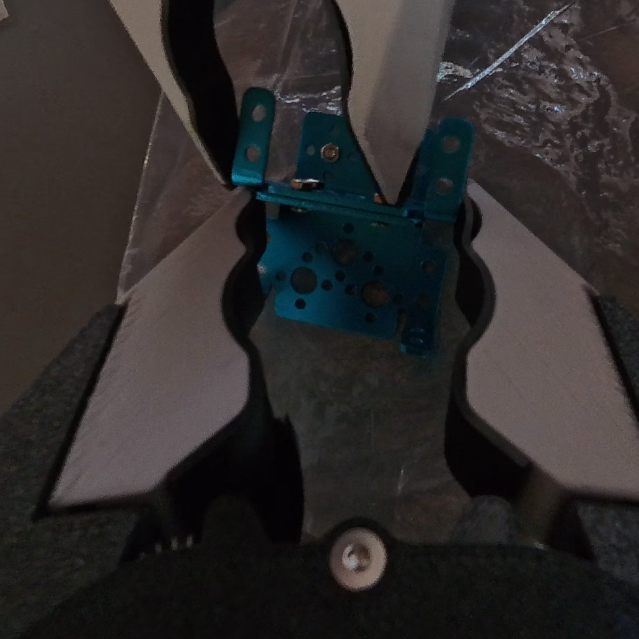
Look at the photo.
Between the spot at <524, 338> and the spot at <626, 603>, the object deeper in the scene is the spot at <524, 338>.
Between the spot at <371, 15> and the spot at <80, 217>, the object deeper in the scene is the spot at <80, 217>.
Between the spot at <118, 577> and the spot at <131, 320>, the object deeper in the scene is the spot at <131, 320>.
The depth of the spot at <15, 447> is 0.075 metres.
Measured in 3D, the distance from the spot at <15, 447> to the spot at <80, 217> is 0.115 metres.
